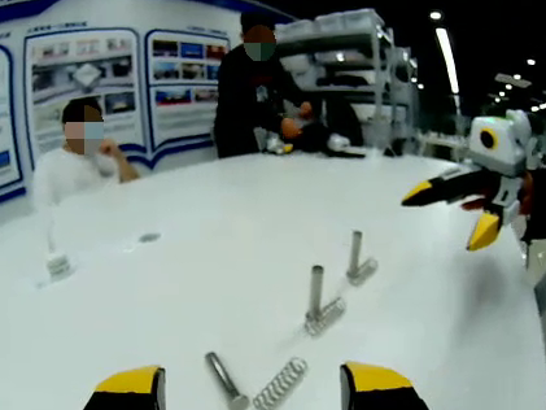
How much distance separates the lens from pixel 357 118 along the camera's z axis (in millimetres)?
2314

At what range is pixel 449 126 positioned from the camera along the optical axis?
4.289 m

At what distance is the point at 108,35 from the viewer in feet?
5.169

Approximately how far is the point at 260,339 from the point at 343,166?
929mm

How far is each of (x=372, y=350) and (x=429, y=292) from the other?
12.8cm

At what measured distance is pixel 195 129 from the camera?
245.0cm

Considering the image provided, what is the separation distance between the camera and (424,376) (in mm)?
170

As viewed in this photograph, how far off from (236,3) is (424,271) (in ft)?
10.700

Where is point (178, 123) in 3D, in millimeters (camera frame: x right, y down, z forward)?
(-829, -748, 2300)

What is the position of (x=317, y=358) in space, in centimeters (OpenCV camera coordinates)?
(4.0, 12.7, 20.3)

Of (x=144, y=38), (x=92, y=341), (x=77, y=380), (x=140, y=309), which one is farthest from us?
(x=144, y=38)

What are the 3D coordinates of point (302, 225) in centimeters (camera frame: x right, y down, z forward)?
(5.3, 3.5, 48.7)

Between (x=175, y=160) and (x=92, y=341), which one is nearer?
(x=92, y=341)

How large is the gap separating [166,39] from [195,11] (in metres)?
0.492

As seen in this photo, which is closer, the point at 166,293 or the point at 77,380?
the point at 77,380

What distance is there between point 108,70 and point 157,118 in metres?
0.623

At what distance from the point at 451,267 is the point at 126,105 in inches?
89.56

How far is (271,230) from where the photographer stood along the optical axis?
465 millimetres

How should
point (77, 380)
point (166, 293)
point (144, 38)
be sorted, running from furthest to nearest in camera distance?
point (144, 38), point (166, 293), point (77, 380)

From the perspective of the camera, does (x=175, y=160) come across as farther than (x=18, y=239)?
Yes

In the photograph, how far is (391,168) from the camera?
108.6 centimetres

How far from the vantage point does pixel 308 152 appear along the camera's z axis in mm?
1481

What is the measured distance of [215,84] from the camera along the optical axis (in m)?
2.530
